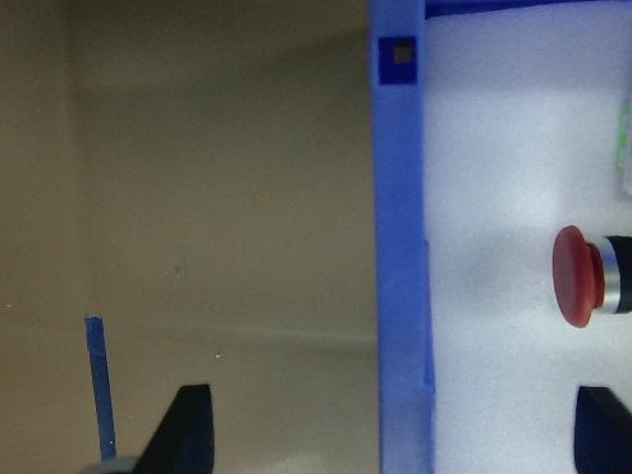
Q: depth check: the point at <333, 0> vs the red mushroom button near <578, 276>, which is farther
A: The point at <333, 0>.
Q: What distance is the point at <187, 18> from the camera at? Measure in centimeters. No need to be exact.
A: Roughly 27 cm.
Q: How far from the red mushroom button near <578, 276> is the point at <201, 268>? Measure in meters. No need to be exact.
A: Roughly 0.18 m.
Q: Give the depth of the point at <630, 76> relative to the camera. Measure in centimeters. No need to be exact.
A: Roughly 22 cm.
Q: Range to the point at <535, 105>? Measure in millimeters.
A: Roughly 233 mm.
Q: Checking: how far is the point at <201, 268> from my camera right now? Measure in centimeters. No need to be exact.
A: Roughly 30 cm.
